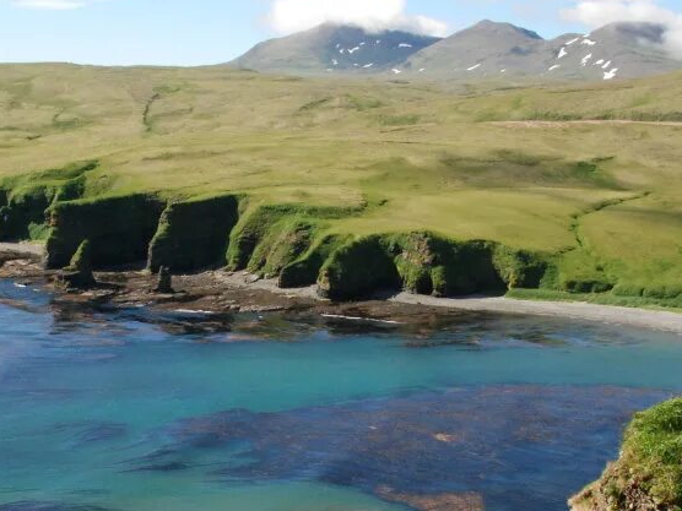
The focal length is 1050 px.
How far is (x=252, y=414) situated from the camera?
7394cm

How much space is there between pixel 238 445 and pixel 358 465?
8.14m

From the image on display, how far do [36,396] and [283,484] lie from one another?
24991 mm

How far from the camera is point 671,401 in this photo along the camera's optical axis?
3825 centimetres

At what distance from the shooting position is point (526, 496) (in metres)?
58.7

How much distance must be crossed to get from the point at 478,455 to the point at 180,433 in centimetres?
1923

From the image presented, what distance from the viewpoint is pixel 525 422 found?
7373 cm

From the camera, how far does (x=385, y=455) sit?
6583cm

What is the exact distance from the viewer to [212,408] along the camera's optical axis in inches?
2944

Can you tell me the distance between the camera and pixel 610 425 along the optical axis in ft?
242

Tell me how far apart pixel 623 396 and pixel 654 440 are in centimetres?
4712

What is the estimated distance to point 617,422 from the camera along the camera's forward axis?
74530mm

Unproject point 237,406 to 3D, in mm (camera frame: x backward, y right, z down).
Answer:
(-75781, -7574, 11039)

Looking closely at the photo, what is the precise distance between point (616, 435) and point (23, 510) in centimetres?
3935

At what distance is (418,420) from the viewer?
7359cm

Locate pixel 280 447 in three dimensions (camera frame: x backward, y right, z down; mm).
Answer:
(-66459, -3898, 12326)

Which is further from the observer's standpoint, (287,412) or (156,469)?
(287,412)

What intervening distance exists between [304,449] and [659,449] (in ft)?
112

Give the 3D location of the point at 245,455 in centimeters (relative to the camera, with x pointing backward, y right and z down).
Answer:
(-6454, -592, 1247)
